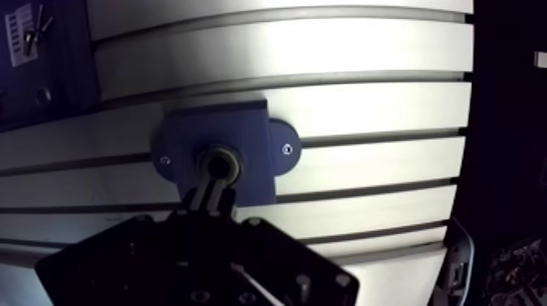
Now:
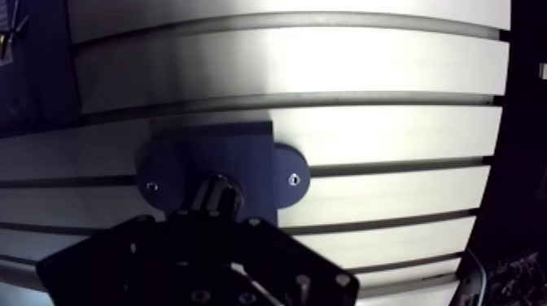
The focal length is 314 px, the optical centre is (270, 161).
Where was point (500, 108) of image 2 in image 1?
[469, 84]
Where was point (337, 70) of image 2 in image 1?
[319, 54]
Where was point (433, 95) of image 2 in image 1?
[406, 74]
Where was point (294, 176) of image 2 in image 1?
[287, 146]
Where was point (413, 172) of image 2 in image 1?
[393, 142]
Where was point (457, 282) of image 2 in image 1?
[444, 250]
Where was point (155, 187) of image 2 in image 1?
[167, 161]
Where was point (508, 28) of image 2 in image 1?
[471, 12]
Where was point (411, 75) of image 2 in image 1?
[384, 56]
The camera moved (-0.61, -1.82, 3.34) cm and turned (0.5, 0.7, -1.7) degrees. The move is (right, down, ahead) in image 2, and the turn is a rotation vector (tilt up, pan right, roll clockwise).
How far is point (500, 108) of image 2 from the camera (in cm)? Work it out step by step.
In image 1: (469, 84)
Lens distortion: too large to triangulate
Depth by eye ≈ 18.8 cm
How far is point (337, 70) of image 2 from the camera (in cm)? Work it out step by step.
In image 1: (319, 54)
Lens distortion: too large to triangulate
Depth by eye ≈ 18.1 cm
